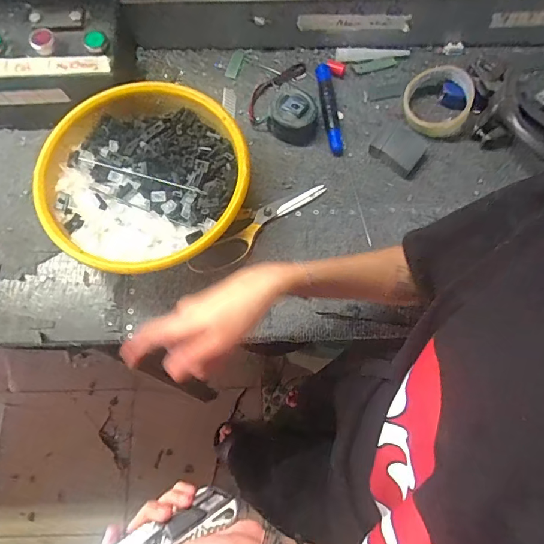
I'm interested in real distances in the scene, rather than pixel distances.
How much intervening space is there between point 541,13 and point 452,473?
63.1cm

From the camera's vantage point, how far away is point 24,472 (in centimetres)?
133.5

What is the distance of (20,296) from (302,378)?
39.87 inches

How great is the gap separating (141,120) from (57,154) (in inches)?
4.22

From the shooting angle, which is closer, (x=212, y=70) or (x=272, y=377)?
(x=212, y=70)

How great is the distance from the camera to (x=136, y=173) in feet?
1.632

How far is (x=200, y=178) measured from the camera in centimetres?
50.6

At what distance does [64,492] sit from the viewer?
132.4cm

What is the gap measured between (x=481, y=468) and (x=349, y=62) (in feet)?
1.827

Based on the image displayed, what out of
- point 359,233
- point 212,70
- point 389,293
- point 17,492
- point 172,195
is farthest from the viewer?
point 17,492

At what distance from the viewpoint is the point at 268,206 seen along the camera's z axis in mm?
549

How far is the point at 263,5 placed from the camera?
1.842 feet

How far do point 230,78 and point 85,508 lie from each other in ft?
4.337

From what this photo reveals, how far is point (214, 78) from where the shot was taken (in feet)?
2.000

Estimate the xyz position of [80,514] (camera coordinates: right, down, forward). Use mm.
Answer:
(-583, 740, 1308)

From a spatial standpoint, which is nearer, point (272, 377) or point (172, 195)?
point (172, 195)

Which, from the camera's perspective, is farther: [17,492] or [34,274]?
[17,492]

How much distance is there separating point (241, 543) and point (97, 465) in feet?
3.927

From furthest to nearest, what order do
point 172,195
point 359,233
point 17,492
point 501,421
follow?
point 17,492
point 359,233
point 172,195
point 501,421

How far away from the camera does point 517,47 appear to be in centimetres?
62.9

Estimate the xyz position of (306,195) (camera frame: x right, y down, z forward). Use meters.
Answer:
(0.045, -0.099, 0.557)

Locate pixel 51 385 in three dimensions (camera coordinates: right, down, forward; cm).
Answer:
(-70.5, 36.3, 137.4)

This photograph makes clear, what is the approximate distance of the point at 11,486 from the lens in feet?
4.346
